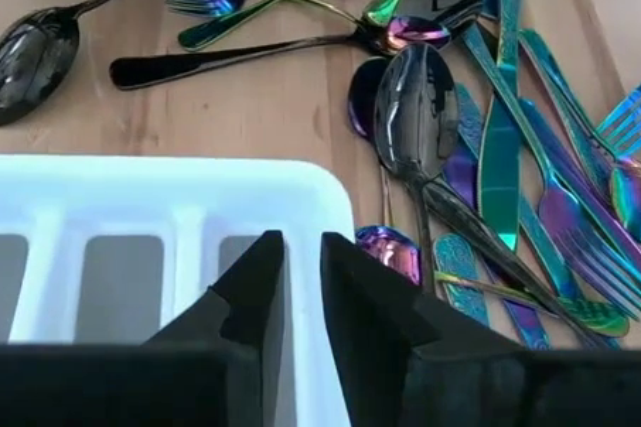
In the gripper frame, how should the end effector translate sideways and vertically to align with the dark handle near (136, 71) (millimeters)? You'd move 76 mm left and 20 mm up.
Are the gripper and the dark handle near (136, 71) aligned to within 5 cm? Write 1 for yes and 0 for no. 0
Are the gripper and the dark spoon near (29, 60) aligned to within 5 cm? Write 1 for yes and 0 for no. 0
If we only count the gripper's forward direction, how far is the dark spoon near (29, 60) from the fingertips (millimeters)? Close to 129 mm.
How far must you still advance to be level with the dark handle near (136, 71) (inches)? 5.8 in forward.
